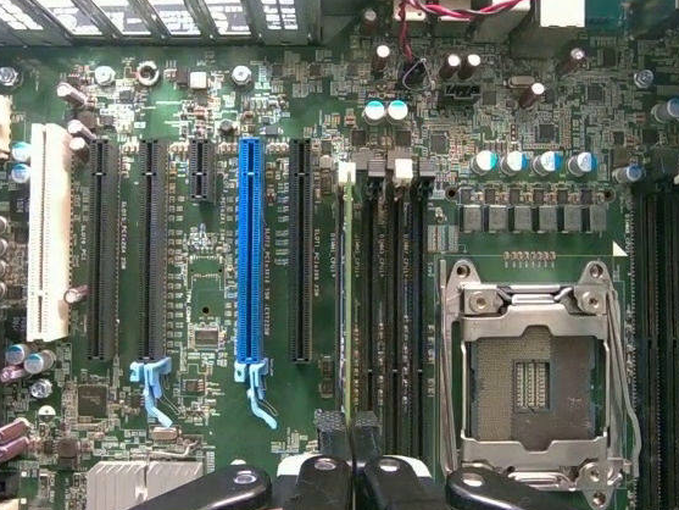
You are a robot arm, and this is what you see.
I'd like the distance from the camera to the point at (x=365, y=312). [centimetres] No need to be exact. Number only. 20
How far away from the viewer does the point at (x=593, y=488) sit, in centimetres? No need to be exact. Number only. 20
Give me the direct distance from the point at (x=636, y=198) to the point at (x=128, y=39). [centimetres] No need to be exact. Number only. 22
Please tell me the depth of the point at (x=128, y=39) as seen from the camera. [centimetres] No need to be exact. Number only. 20
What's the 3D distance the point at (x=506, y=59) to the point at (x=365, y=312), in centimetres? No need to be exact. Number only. 12
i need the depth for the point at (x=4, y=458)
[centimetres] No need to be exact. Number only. 19
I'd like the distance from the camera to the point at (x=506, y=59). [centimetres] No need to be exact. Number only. 21
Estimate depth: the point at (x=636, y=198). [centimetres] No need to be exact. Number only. 21
